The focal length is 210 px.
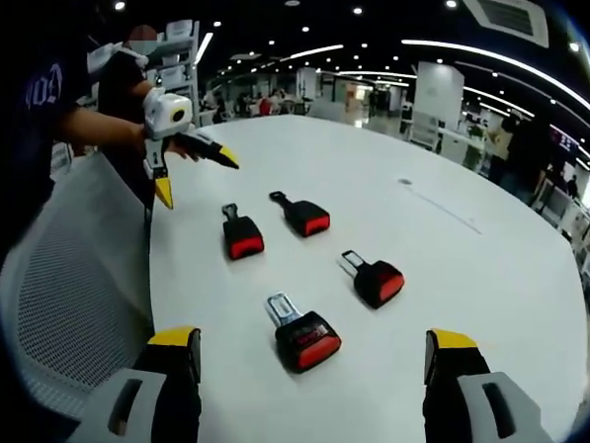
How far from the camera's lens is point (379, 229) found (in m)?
0.34

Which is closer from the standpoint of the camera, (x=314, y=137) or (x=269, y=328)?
(x=269, y=328)

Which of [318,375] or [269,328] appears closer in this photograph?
[318,375]

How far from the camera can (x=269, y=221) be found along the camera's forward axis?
0.36m

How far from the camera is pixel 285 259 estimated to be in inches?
11.39

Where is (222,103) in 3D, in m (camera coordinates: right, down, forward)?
(-2.079, -3.359, 5.024)

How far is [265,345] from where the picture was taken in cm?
18.6

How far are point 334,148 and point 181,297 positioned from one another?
72.4cm

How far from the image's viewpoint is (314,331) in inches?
6.76

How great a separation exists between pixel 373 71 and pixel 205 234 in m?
6.78

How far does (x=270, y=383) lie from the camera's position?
15.3 cm

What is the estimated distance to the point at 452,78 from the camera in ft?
8.62

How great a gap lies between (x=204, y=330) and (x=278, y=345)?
85 mm

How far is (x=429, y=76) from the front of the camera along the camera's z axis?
10.095 feet

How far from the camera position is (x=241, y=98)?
526.3cm

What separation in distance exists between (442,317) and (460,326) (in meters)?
0.03

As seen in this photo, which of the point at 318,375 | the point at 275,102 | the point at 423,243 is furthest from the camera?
the point at 275,102

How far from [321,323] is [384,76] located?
6.79 m

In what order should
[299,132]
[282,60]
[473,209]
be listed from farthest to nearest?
[282,60], [299,132], [473,209]

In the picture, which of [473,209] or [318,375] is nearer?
[318,375]

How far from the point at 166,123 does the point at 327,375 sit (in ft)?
1.30

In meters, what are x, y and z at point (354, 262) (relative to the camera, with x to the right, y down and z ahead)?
(0.080, 0.056, 0.272)

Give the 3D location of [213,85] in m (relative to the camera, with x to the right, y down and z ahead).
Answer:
(-2.558, -4.223, 5.150)
